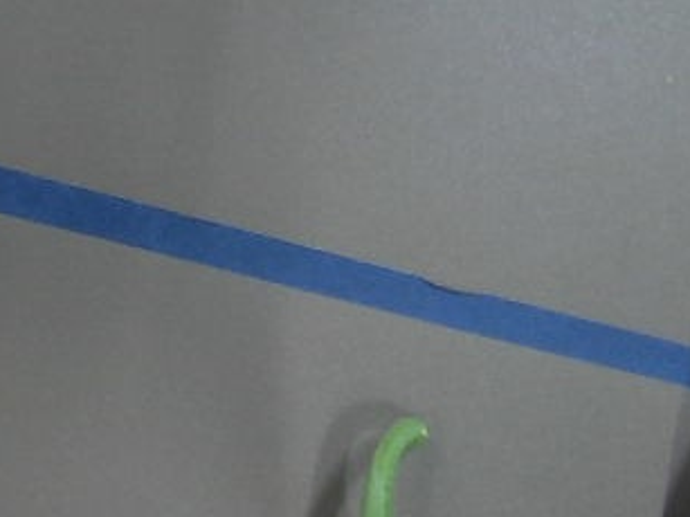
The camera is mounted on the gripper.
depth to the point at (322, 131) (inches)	9.8
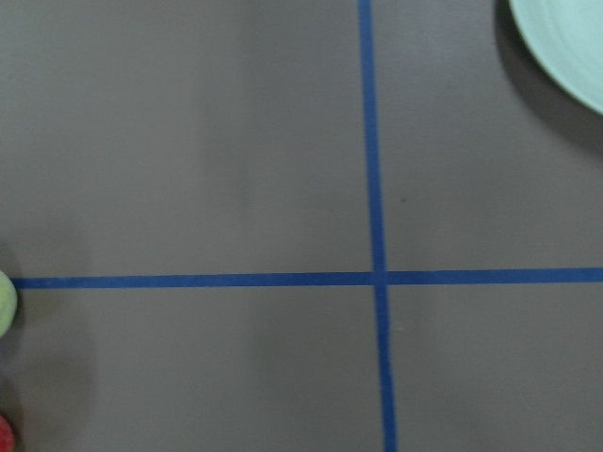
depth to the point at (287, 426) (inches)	13.3
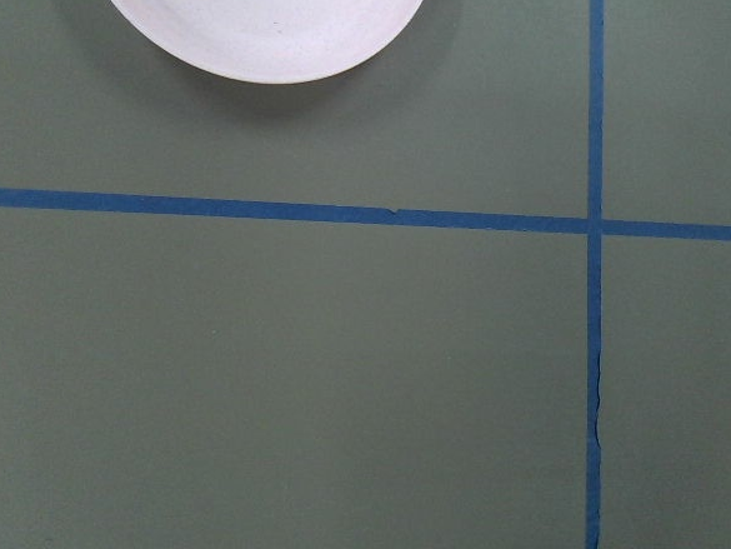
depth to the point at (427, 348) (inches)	14.0
